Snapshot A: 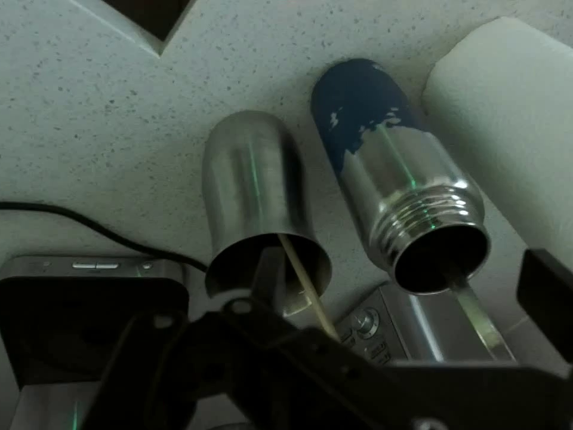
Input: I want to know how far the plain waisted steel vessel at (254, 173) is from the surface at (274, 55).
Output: 0.105 m
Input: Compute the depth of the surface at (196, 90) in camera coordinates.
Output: 0.358 m
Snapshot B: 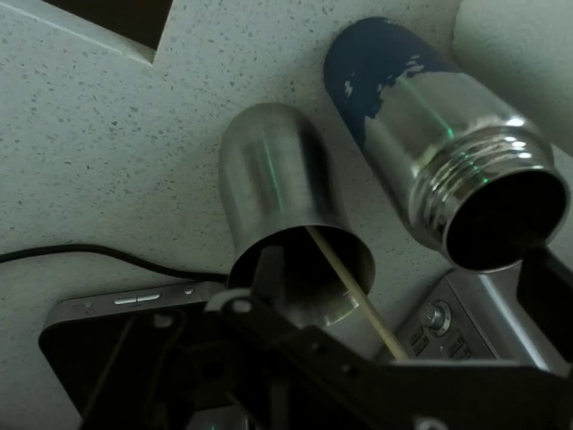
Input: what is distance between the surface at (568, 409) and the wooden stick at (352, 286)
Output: 0.179 m
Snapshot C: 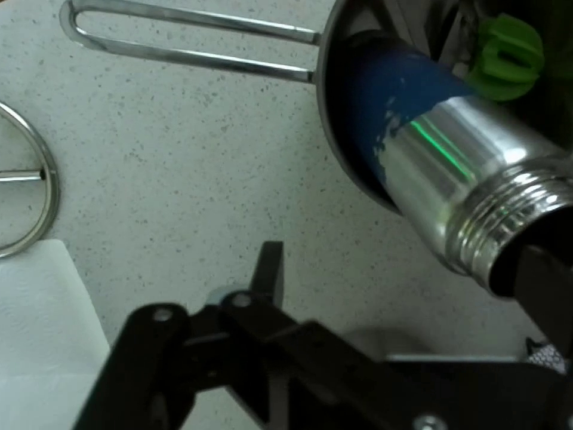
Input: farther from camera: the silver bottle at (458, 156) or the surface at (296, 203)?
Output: the surface at (296, 203)
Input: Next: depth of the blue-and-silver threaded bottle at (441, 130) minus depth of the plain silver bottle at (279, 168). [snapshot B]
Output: -0.084 m
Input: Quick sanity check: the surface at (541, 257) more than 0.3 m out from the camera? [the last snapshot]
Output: no
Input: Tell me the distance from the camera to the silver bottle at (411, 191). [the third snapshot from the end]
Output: 0.227 m
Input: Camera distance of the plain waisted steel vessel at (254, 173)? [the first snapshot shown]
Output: 0.309 m
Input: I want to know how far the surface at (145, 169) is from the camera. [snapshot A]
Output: 0.397 m
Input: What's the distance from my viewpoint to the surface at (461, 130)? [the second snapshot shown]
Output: 0.177 m
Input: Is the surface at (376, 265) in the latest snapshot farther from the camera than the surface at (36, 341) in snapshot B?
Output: no
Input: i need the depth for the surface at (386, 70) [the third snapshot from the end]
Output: 0.369 m
